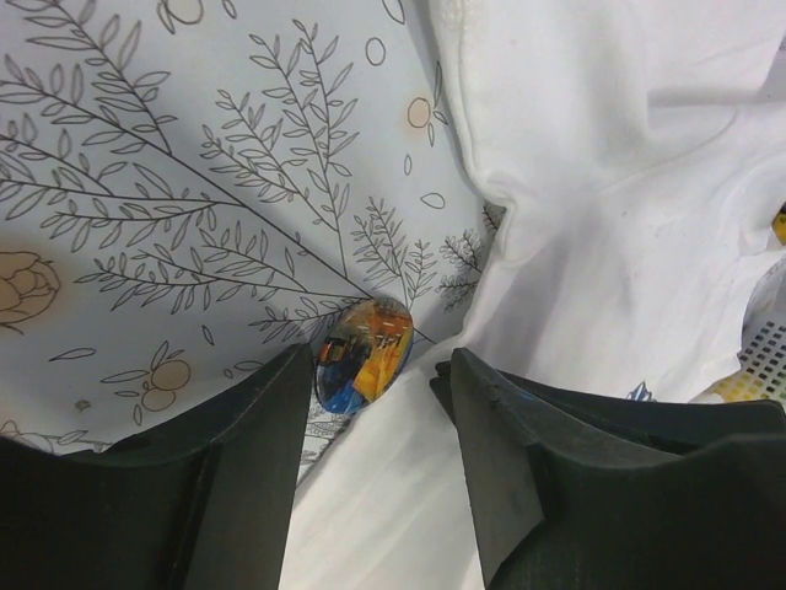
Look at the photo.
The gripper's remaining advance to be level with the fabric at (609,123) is 88 mm.
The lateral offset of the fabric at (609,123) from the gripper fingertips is 88 mm to the right.
